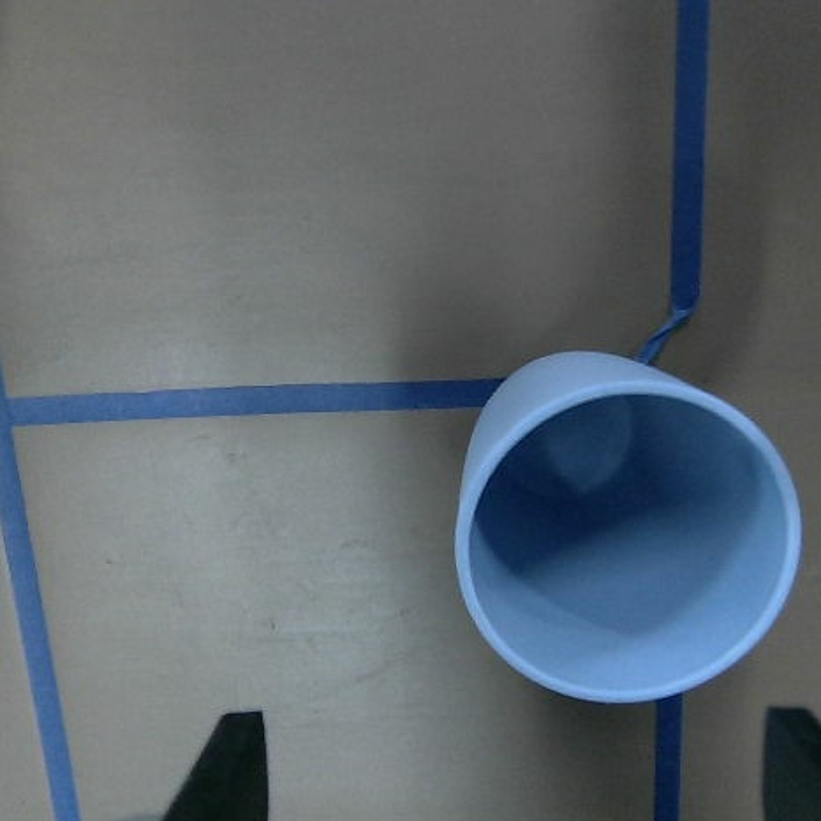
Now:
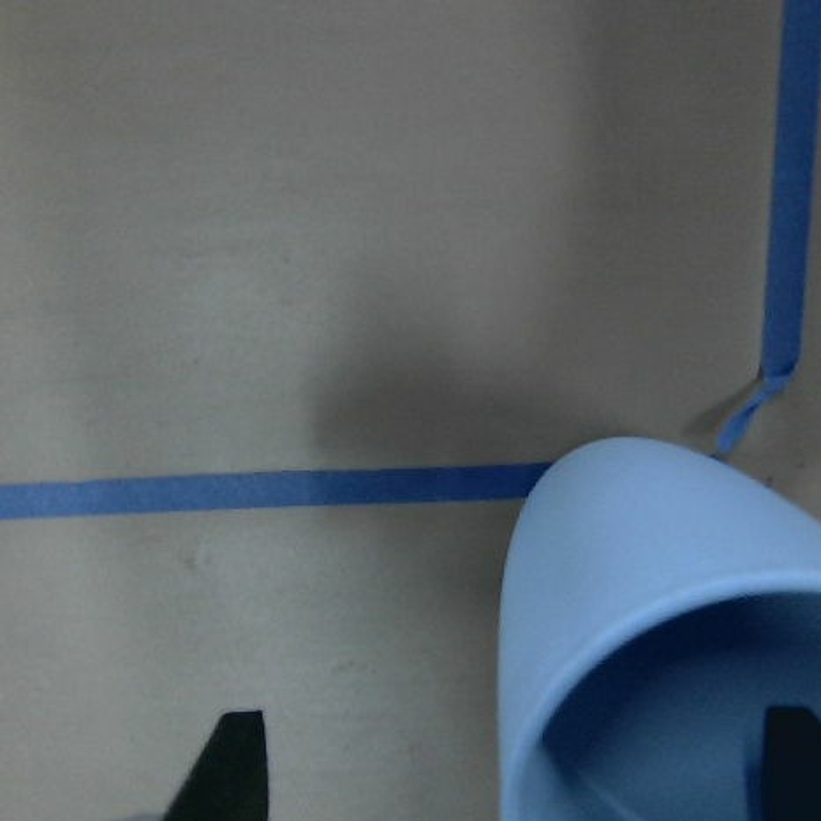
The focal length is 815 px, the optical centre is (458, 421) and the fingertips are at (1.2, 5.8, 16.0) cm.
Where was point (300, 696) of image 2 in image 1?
[315, 568]
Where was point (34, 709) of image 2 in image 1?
[104, 578]
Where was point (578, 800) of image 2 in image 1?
[525, 589]
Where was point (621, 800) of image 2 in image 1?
[554, 597]
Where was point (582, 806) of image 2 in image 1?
[527, 594]
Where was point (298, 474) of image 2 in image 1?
[317, 387]
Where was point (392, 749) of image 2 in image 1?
[387, 613]
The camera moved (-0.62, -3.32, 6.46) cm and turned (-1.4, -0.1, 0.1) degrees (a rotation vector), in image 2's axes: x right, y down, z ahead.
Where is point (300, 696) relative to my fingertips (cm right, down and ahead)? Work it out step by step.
Match in image 1: (315, 568)
Lens distortion: small
Without the rotation = (315, 568) rotated by (1.4, 0.1, -0.1) degrees = (317, 548)
Shift in y = 548 − 696 = -148 px
Pixels from centre = 548 − 421 = 127 px
Depth = (focal length × move down − pixels from centre × move ahead) / shift = (815 × (-3.32) − 127 × 6.46) / (-148) = (-2705.8 − 820.42) / (-148) = -3526.22 / (-148) = 23.8 cm
Right of the camera = (x − centre x) × depth / focal length = (300 − 458) × 23.8 / 815 = -4.6 cm
Down from the camera = (y − centre y) × depth / focal length = (696 − 421) × 23.8 / 815 = 8.0 cm
From the fingertips = (right, down, depth) − fingertips = (-4.6, 8.0, 23.8) − (1.2, 5.8, 16.0) = (-5.8, 2.2, 7.8) cm
Between the fingers? no
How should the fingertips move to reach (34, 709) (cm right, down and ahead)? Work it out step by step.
Match in image 1: (104, 578)
Lens distortion: small
Without the rotation = (104, 578) rotated by (1.4, 0.1, -0.1) degrees = (107, 558)
Shift in y = 558 − 709 = -151 px
Pixels from centre = 558 − 421 = 137 px
Depth = (focal length × move down − pixels from centre × move ahead) / shift = (815 × (-3.32) − 137 × 6.46) / (-151) = (-2705.8 − 885.02) / (-151) = -3590.82 / (-151) = 23.8 cm
Right of the camera = (x − centre x) × depth / focal length = (34 − 458) × 23.8 / 815 = -12.4 cm
Down from the camera = (y − centre y) × depth / focal length = (709 − 421) × 23.8 / 815 = 8.4 cm
From the fingertips = (right, down, depth) − fingertips = (-12.4, 8.4, 23.8) − (1.2, 5.8, 16.0) = (-13.6, 2.6, 7.8) cm
Between the fingers? no
